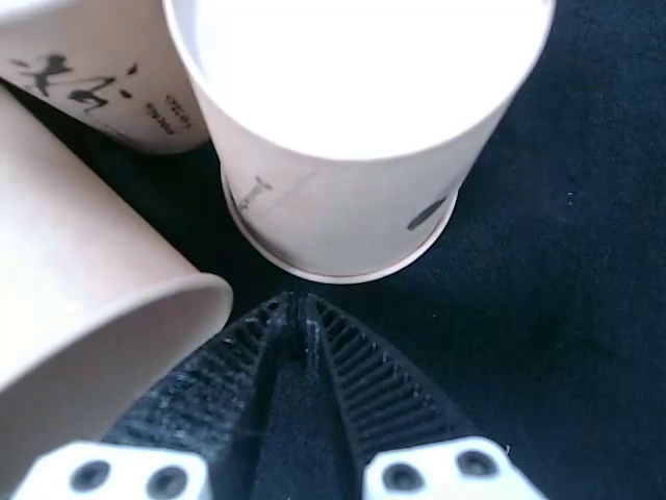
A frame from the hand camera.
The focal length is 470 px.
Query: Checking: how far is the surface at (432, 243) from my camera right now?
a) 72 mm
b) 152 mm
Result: b) 152 mm
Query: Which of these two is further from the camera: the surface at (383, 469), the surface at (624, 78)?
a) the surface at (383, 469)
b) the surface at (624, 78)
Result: b) the surface at (624, 78)
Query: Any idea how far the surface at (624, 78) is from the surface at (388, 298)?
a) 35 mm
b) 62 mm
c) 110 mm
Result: c) 110 mm
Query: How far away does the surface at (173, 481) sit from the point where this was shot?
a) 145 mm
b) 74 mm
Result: b) 74 mm
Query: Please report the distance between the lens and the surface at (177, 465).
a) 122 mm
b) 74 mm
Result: b) 74 mm
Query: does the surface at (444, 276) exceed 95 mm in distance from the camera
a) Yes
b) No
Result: a) Yes
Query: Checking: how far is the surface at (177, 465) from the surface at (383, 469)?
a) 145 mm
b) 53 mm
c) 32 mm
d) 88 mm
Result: c) 32 mm
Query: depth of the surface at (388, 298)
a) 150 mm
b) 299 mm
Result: a) 150 mm
